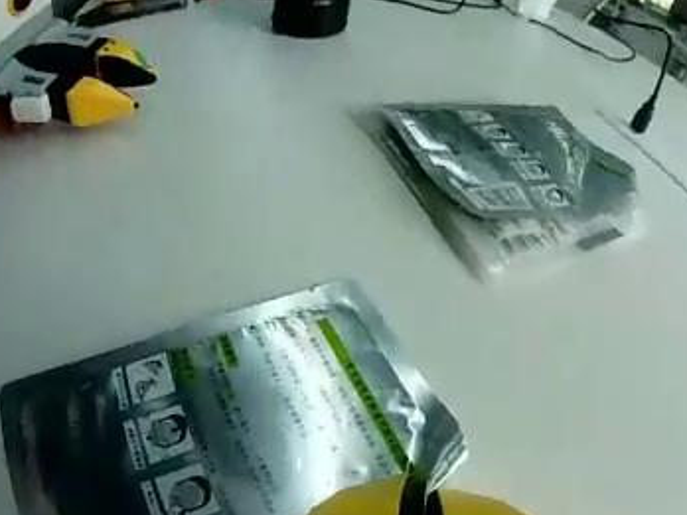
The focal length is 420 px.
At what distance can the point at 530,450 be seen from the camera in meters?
0.124

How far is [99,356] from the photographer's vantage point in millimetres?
135

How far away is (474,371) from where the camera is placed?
0.146 meters

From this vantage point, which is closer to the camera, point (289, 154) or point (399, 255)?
point (399, 255)

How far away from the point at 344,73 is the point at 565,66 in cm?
34.1

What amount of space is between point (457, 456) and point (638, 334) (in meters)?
0.117

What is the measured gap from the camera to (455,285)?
0.576ft

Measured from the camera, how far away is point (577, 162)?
23.5 centimetres

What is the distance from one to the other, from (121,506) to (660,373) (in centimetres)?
22.4

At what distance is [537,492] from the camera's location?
114 mm

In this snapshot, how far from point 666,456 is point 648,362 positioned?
49 millimetres

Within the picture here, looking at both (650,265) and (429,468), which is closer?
(429,468)

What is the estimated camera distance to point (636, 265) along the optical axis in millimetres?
198

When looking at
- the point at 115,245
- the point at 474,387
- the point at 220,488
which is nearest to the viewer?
the point at 220,488

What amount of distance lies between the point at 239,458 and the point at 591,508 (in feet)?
0.396

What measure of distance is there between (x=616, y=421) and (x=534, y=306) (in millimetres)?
63

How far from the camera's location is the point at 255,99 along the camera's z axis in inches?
10.89

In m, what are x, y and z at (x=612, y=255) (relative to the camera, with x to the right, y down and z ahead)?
(0.151, -0.003, 0.201)

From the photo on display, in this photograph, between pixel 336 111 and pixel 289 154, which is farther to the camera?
pixel 336 111

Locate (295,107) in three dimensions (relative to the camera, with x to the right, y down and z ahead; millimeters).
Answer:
(-36, -101, 272)

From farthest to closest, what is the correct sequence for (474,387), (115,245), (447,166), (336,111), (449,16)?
(449,16) > (336,111) > (447,166) > (115,245) > (474,387)

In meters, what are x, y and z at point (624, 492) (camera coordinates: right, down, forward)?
(0.099, 0.088, 0.110)

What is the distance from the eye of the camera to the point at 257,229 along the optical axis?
18.8 cm
